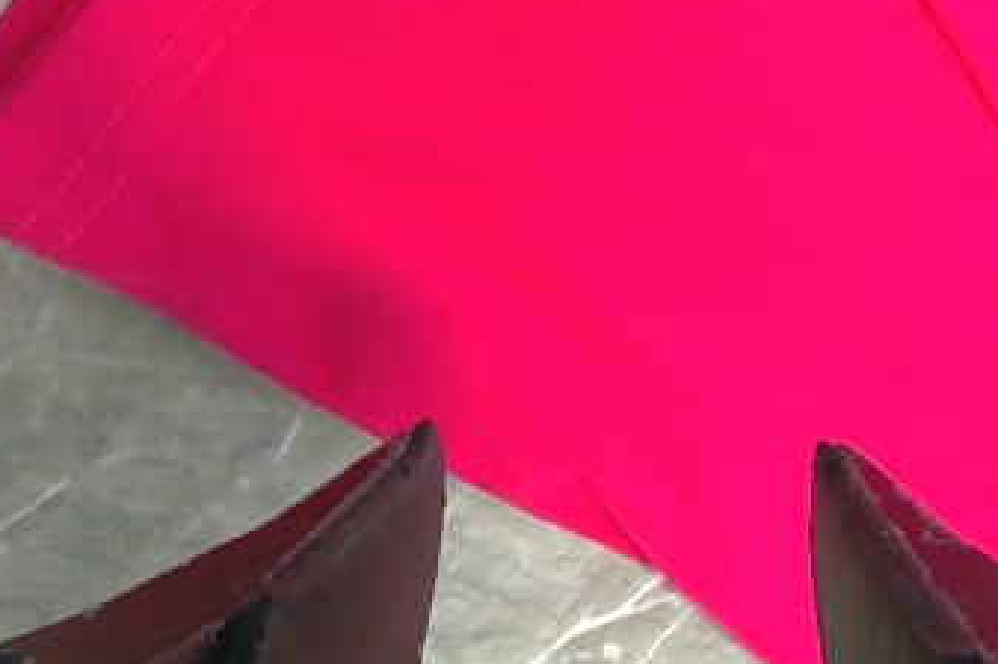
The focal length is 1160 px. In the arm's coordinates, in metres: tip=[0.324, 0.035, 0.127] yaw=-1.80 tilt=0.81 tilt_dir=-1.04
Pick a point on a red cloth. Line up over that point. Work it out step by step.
Red cloth: pixel (626, 48)
Where the gripper would land: (313, 259)
Error right in the picture: about 0.076 m
Error up in the picture: about 0.035 m
Picture right, in the arm's axes = (cos(yaw), sin(yaw)) = (cos(-1.80), sin(-1.80)) = (-0.227, -0.974)
Picture up, in the arm's axes = (-sin(yaw), cos(yaw)) = (0.974, -0.227)
Move = error right * picture right + error up * picture up = 0.076 * (-0.227, -0.974) + 0.035 * (0.974, -0.227) = (0.017, -0.082) m
Goal = tip + move = (0.324, 0.035) + (0.017, -0.082) = (0.341, -0.047) m
Distance to move = sqrt(0.017^2 + (-0.082)^2) = 0.084 m
Lined up before moving (within 0.02 m)? 0.084 >= 0.02, so no
